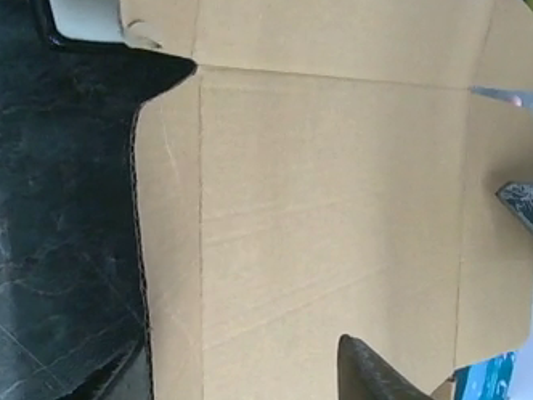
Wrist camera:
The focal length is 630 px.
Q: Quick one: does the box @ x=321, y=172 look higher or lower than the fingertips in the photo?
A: higher
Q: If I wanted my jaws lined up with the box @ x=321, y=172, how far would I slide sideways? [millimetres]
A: right 29mm
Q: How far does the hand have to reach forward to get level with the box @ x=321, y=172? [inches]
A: 3.8in
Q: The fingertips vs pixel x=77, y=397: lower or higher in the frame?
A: higher
